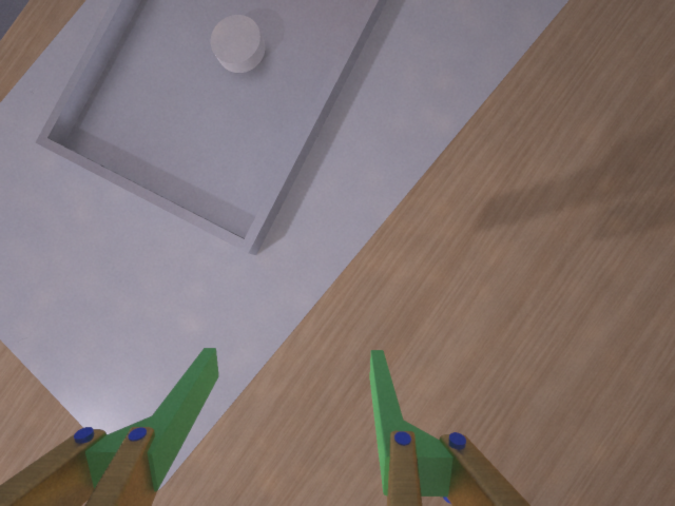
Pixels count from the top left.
How far does the cap at (237, 43) lie from the point of view of this shot, in centimeters? Round it. Format: JSON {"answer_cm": 25}
how far is the tray at (206, 111) from the cap at (237, 43) in real life
Report lengths in centimeters. Round it. Format: JSON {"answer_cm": 5}
Could you tell me how far apart the point at (177, 96) and the point at (124, 306) really are, in centimeters? Round it. Format: JSON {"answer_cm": 16}
Checking: how far is the tray at (206, 111) from my camera right now, in centimeters? Round it. Format: JSON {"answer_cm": 26}
